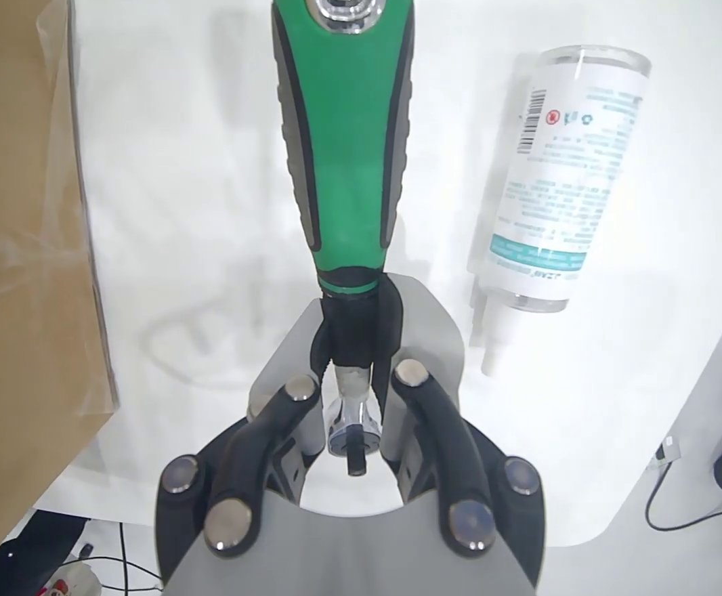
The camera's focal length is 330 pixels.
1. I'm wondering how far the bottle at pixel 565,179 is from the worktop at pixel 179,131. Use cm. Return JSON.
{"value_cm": 16.3}
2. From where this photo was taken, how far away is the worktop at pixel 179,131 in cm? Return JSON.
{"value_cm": 14.5}
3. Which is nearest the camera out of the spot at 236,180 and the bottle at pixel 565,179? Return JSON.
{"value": "bottle at pixel 565,179"}
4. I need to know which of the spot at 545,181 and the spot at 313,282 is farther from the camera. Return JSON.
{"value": "spot at 313,282"}
